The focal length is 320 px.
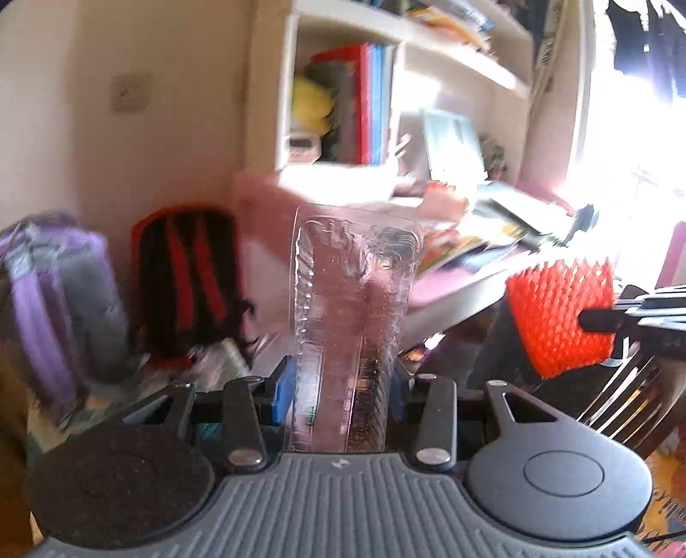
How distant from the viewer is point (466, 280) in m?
0.457

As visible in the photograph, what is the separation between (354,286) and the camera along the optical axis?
116 millimetres

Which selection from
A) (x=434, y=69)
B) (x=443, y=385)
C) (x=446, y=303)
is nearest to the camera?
(x=443, y=385)

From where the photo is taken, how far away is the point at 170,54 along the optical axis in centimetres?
50.9

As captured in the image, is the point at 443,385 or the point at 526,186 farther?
the point at 526,186

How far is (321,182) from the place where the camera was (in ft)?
2.132

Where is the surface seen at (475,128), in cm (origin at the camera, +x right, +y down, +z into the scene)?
(57.5, -66.0, 114.8)

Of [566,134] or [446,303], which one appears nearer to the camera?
[446,303]

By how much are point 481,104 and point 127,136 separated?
1.293 m

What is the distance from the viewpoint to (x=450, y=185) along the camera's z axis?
0.579 m

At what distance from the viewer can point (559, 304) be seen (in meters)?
0.192

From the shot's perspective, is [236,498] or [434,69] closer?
[236,498]

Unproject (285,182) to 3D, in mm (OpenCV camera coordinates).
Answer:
(-106, -204, 611)

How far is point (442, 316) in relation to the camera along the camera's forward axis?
1.500ft

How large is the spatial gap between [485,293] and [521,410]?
0.486m

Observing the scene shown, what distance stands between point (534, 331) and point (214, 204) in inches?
28.25

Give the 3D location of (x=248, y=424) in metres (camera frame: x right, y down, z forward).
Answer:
(-0.022, 0.034, 0.070)

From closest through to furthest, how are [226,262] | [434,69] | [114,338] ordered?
1. [114,338]
2. [226,262]
3. [434,69]

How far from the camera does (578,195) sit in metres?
1.123

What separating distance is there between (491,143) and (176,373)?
1.401 meters

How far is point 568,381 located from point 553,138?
4.004ft

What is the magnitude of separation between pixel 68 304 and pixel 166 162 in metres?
0.386

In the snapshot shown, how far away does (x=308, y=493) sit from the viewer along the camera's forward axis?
4.8 centimetres
